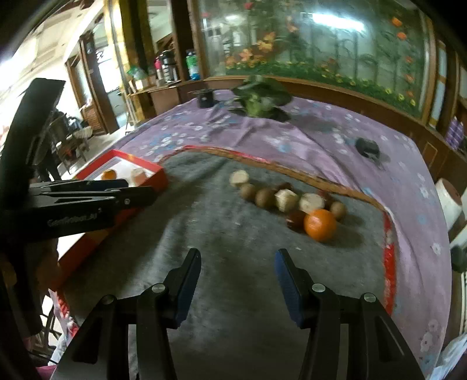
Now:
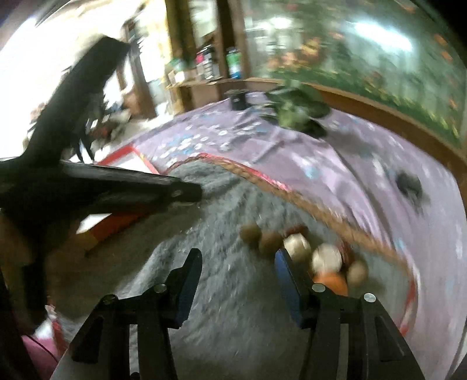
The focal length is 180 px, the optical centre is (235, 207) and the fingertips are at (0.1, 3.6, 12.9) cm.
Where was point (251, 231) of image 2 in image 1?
[249, 192]
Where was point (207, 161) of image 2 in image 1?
[193, 151]
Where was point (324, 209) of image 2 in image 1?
[300, 172]
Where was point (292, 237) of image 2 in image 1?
[281, 191]
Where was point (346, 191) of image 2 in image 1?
[314, 158]
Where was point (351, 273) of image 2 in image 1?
[333, 209]
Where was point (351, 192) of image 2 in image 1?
[319, 158]
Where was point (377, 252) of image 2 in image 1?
[350, 196]
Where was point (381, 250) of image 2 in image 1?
[352, 194]
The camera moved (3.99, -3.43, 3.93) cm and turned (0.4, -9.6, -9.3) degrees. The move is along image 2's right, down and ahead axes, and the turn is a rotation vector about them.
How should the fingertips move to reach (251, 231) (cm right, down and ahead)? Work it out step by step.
Same point in image 1: (249, 192)
Lens distortion: small
Corrected for the turn = (249, 192) rotated by (-0.4, 9.6, 9.3) degrees = (282, 198)
Shift in y = 198 - 231 = -33 px
Pixels from centre = 198 - 207 = -9 px
Depth = (focal length * move down - pixels from centre * move ahead) / shift = (180 * (-3.43) - (-9) * 3.93) / (-33) = (-617.4 - (-35.37)) / (-33) = -582.03 / (-33) = 17.6 cm
Right of the camera = (x - centre x) * depth / focal length = (251 - 235) * 17.6 / 180 = 1.6 cm
Down from the camera = (y - centre y) * depth / focal length = (231 - 207) * 17.6 / 180 = 2.3 cm
From the fingertips = (right, down, depth) - fingertips = (1.6, 2.3, 17.6) - (0.1, 3.6, 12.9) = (1.5, -1.3, 4.7) cm
Would the fingertips close on that exact spot? no
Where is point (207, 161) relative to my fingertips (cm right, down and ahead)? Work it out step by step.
Same point in image 1: (193, 151)
Lens distortion: small
Corrected for the turn = (193, 151) rotated by (-0.4, 9.6, 9.3) degrees = (233, 150)
Shift in x = 233 - 207 = 26 px
Pixels from centre = 233 - 235 = -2 px
Depth = (focal length * move right - pixels from centre * move ahead) / shift = (180 * 3.99 - (-2) * 3.93) / 26 = (718.2 - (-7.86)) / 26 = 726.06 / 26 = 27.9 cm
Right of the camera: about -4.5 cm
Down from the camera: about -7.4 cm
From the fingertips = (right, down, depth) - fingertips = (-4.5, -7.4, 27.9) - (0.1, 3.6, 12.9) = (-4.6, -11.0, 15.0) cm
Would the fingertips close on that exact spot? no
